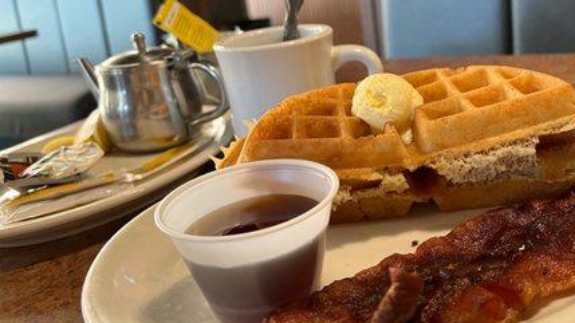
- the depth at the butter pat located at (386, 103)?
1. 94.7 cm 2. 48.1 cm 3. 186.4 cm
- 2
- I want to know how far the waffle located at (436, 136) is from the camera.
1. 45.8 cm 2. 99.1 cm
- 1
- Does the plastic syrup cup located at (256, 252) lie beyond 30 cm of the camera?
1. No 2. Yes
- 2
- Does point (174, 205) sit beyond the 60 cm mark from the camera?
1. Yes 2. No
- 2
